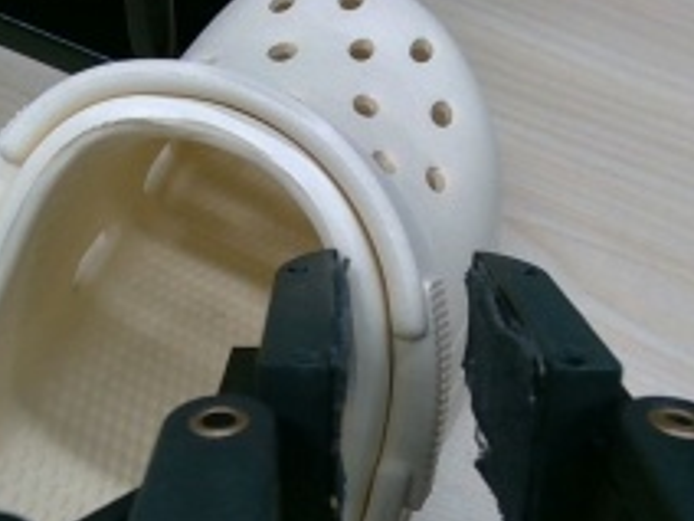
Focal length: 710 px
Operator: How far away from the viewer does the point at x=554, y=470 sit?
Robot: The point at x=554, y=470 sits about 7.8 cm away.
Operator: Which is at less depth: the point at x=34, y=466 or the wall at x=371, y=217?
Robot: It looks like the wall at x=371, y=217 is nearer.
Operator: Quick one: depth of the point at x=371, y=486?
Robot: Somewhere near 10.8 cm.
